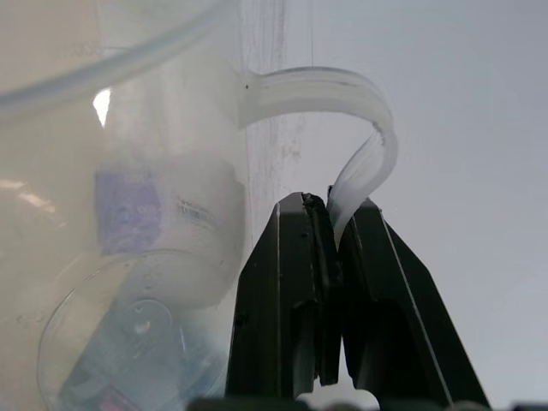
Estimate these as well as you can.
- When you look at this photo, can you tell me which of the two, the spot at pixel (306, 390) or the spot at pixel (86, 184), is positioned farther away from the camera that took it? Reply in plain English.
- Measured from the camera, the farther of the spot at pixel (306, 390) and the spot at pixel (86, 184) is the spot at pixel (86, 184).
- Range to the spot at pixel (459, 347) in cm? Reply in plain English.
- Along the camera's viewing axis, the spot at pixel (459, 347) is 5.4 cm out.
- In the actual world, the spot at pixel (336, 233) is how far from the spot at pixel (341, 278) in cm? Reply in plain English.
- As the crow flies, the spot at pixel (336, 233) to the spot at pixel (341, 278) is 1.1 cm.
